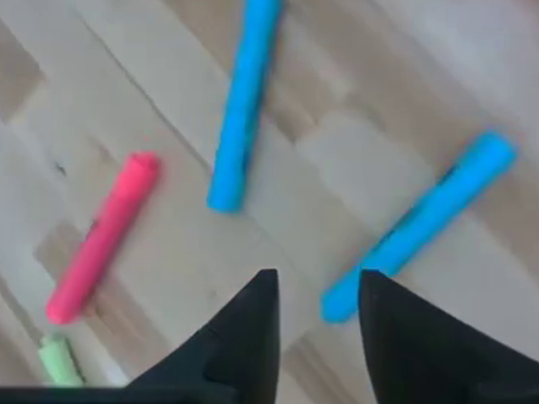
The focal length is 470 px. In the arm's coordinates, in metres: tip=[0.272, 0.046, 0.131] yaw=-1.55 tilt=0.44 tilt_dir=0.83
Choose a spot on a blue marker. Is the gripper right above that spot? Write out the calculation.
Blue marker: at (490, 157)
Spot straight below the gripper: (383, 225)
Gap right in the picture: about 0.048 m
Gap up in the picture: about 0.033 m
Picture right, in the arm's axes = (cos(yaw), sin(yaw)) = (cos(-1.55), sin(-1.55)) = (0.021, -1.000)
Picture up, in the arm's axes = (-sin(yaw), cos(yaw)) = (1.000, 0.021)
Move = gap right * picture right + gap up * picture up = 0.048 * (0.021, -1.000) + 0.033 * (1.000, 0.021) = (0.034, -0.047) m
New position = tip + move = (0.272, 0.046) + (0.034, -0.047) = (0.306, -0.001) m
Length of the move = sqrt(0.034^2 + (-0.047)^2) = 0.058 m
Lined up (within 0.02 m)? 0.058 >= 0.02, so no
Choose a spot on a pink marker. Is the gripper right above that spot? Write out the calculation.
Pink marker: at (137, 178)
Spot straight below the gripper: (383, 225)
Gap right in the picture: about -0.134 m
Gap up in the picture: about 0.023 m
Picture right, in the arm's axes = (cos(yaw), sin(yaw)) = (cos(-1.55), sin(-1.55)) = (0.021, -1.000)
Picture up, in the arm's axes = (-sin(yaw), cos(yaw)) = (1.000, 0.021)
Move = gap right * picture right + gap up * picture up = -0.134 * (0.021, -1.000) + 0.023 * (1.000, 0.021) = (0.020, 0.134) m
New position = tip + move = (0.272, 0.046) + (0.020, 0.134) = (0.292, 0.180) m
Length of the move = sqrt(0.020^2 + 0.134^2) = 0.135 m
Lined up (within 0.02 m)? 0.135 >= 0.02, so no
